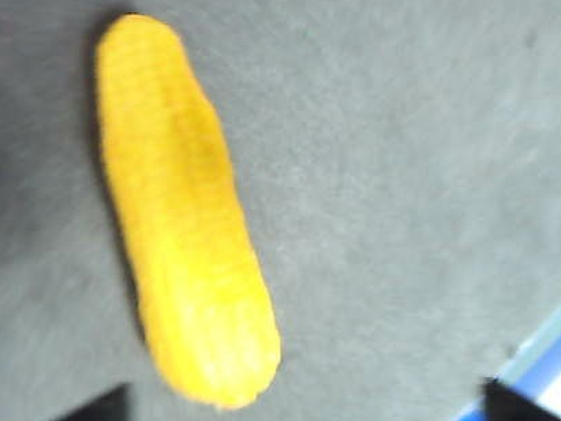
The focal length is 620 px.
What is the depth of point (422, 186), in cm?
29.1
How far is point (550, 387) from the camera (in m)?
0.34
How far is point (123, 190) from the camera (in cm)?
20.3
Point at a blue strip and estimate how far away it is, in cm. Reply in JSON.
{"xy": [556, 358], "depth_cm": 33.6}
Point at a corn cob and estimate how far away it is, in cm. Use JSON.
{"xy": [183, 215], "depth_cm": 20.2}
